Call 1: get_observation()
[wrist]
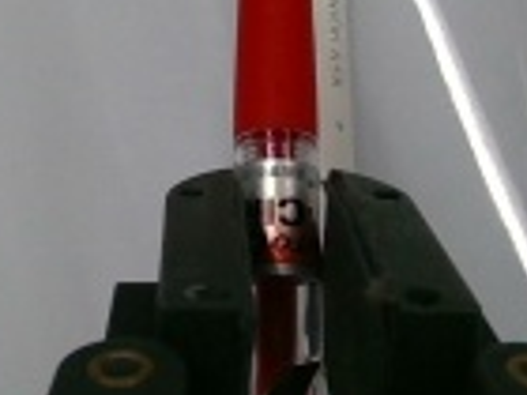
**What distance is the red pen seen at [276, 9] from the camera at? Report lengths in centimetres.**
approx. 9.5 centimeters

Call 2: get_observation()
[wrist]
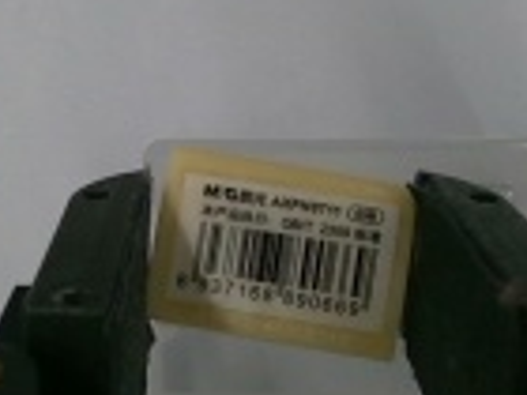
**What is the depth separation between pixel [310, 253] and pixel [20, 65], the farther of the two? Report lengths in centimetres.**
approx. 7.6 centimeters

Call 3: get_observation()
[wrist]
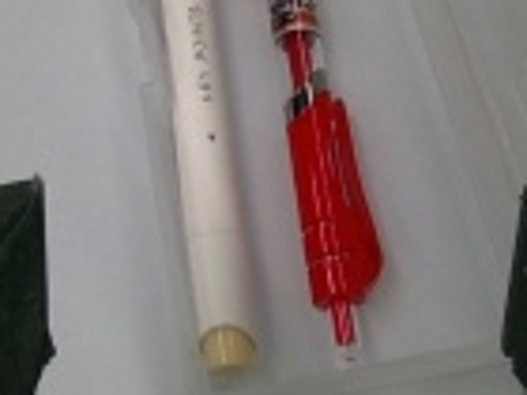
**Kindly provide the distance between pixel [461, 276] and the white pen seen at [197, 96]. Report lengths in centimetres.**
approx. 7.1 centimeters

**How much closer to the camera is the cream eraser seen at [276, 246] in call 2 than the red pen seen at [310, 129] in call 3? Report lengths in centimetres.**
9.9 centimeters

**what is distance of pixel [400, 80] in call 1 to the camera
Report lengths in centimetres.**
approx. 19.7 centimeters

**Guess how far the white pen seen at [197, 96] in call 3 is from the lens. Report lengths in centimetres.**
approx. 19.0 centimeters

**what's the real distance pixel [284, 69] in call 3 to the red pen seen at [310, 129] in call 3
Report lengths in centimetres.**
approx. 2.7 centimeters

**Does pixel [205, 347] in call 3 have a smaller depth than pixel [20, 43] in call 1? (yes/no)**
yes

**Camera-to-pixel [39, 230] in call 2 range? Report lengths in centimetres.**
approx. 15.3 centimeters

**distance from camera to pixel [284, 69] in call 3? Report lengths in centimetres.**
approx. 20.6 centimeters

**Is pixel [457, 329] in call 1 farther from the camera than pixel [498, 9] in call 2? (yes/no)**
no

